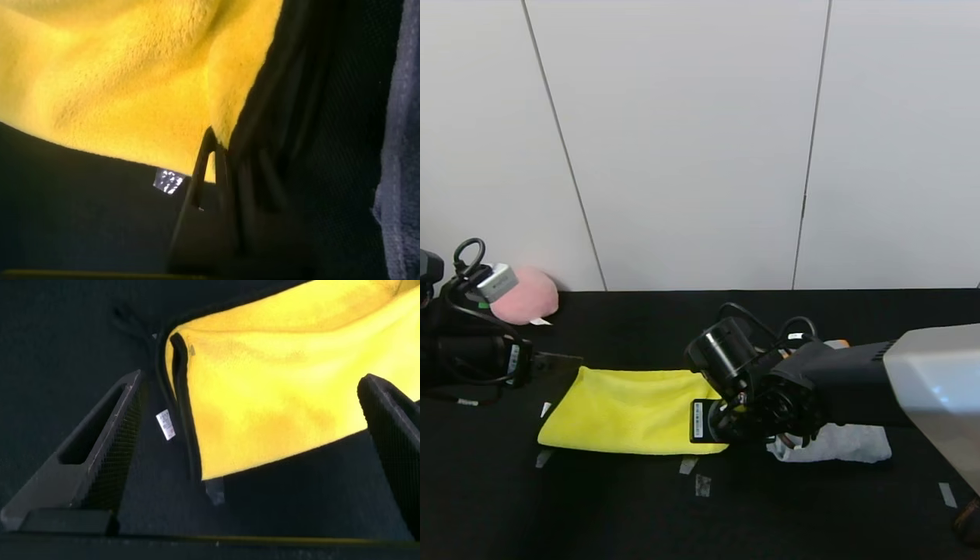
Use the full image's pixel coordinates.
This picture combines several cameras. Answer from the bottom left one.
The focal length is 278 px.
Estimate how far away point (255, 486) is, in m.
0.252
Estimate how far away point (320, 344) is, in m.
0.228
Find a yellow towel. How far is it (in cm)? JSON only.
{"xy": [293, 379], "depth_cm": 23.8}
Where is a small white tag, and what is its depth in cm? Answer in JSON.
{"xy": [166, 424], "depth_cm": 24.3}
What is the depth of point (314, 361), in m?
0.235
